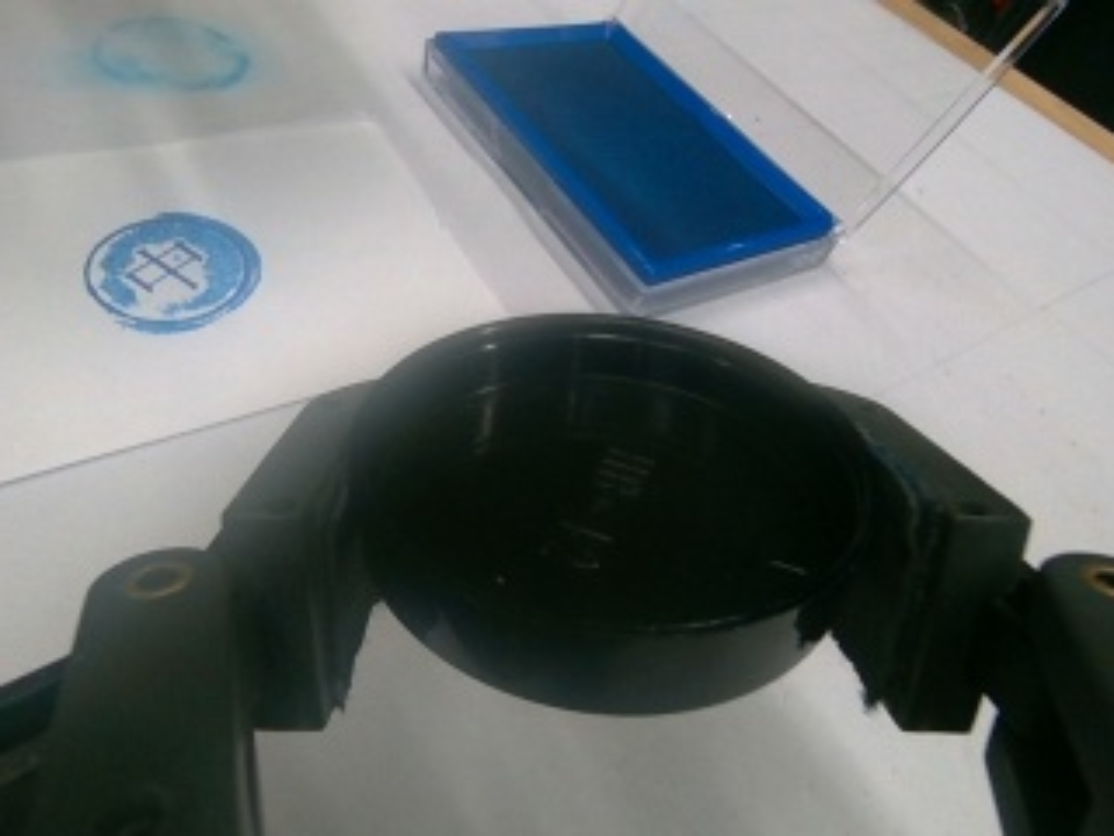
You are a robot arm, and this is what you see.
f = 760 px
1. Wider than 29 mm? I mean the stamp at (172, 269). True or false?
true
2. How far is the stamp at (172, 269) from where the picture was taken in millimeters? Just the number.
196
3. Could you estimate how far the small white paper sheet at (95, 301) is from the camera in millimeters? Just the number.
185
4. Please estimate how far the stamp at (172, 269) lies from the small white paper sheet at (95, 301). In millimeters, please. Just the number.
20
